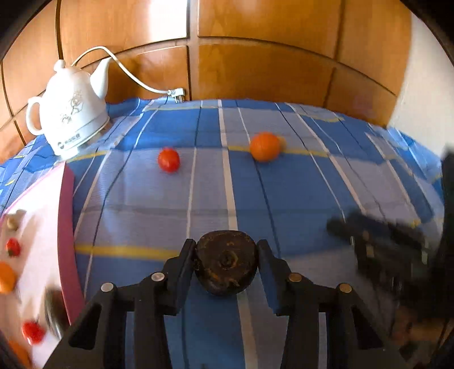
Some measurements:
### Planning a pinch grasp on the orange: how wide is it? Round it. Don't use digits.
Four centimetres

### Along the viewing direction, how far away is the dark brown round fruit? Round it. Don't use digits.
Nine centimetres

